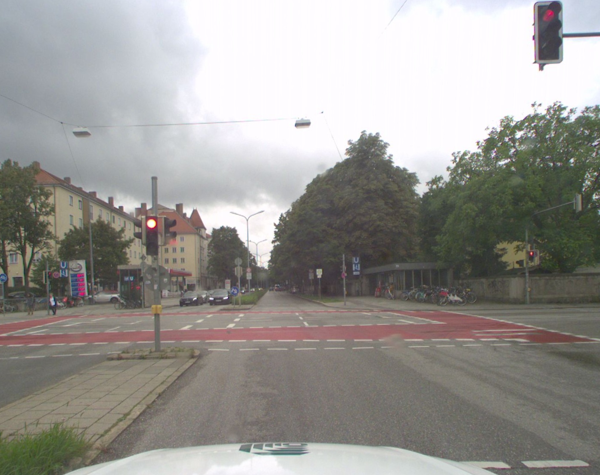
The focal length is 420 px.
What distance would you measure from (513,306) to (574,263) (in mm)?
6004

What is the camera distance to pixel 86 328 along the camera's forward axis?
1710cm

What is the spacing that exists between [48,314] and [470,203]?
2907 cm

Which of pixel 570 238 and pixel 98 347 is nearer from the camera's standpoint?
pixel 98 347

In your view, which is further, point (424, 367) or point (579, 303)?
point (579, 303)

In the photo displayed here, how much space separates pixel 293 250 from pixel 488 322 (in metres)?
31.8

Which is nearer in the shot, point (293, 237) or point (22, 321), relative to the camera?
point (22, 321)

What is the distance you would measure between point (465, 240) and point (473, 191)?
5.83 metres

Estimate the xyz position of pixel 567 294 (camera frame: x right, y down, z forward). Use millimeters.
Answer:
(16685, 3694, 27457)

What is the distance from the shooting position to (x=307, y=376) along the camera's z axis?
6951 millimetres

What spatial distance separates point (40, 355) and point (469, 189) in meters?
26.0

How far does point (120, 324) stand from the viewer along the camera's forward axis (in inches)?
722

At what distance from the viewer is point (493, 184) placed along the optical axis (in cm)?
2600

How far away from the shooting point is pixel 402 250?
48.3 meters

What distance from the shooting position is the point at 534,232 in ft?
97.6

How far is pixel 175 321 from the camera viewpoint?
19.3 meters

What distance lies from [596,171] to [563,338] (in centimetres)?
2088

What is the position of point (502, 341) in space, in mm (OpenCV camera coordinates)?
(5220, 2684, 11073)

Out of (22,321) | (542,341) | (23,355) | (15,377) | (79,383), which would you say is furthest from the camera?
(22,321)

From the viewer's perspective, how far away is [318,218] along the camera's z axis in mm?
53024

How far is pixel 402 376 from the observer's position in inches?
275

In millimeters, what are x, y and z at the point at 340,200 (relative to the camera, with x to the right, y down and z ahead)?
(4795, -4346, 53745)

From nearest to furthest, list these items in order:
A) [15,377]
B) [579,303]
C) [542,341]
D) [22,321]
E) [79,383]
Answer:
[79,383] < [15,377] < [542,341] < [22,321] < [579,303]
